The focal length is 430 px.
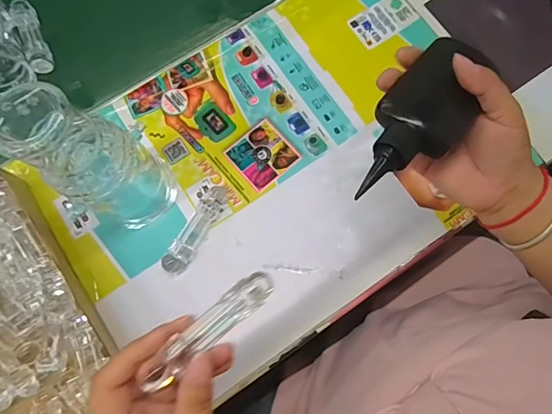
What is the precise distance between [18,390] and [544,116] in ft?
1.973

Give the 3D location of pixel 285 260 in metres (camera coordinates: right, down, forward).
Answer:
(0.014, 0.056, 0.446)

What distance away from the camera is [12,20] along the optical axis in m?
0.515

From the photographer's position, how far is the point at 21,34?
1.686 feet

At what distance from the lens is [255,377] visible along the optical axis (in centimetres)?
41.9

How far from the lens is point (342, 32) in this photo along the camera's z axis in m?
0.494

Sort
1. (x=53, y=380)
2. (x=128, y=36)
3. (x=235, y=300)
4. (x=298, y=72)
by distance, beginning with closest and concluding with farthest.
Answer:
1. (x=235, y=300)
2. (x=53, y=380)
3. (x=298, y=72)
4. (x=128, y=36)

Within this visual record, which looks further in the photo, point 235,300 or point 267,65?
point 267,65

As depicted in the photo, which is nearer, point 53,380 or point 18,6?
point 53,380

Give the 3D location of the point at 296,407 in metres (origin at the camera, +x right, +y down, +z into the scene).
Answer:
(0.027, 0.234, 0.494)

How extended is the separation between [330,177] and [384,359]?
0.193 m

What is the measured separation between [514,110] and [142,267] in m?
0.369

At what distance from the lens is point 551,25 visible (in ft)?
1.497

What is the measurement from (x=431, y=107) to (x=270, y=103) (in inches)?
9.41

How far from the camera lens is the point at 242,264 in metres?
0.449

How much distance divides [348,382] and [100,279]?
10.71 inches

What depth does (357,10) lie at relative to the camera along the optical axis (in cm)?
49.9

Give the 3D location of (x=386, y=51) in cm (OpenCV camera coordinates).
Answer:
(12.9, -17.7, 48.1)

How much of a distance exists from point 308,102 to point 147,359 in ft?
1.045

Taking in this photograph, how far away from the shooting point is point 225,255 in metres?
0.450

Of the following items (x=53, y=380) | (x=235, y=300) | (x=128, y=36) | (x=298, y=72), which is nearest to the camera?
(x=235, y=300)

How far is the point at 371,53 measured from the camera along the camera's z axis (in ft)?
1.583
